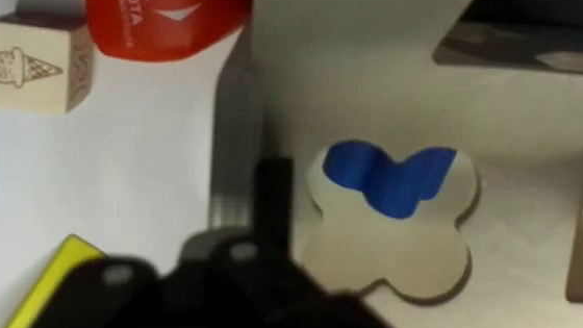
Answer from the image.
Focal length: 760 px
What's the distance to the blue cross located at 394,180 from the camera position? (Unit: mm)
approximately 159 mm
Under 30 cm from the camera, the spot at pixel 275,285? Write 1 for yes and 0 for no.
1
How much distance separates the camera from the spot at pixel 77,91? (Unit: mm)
approximately 273 mm
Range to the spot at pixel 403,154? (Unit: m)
approximately 0.157 m
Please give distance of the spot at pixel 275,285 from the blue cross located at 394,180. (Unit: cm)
approximately 5.4 cm
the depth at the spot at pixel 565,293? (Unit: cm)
approximately 16.9 cm
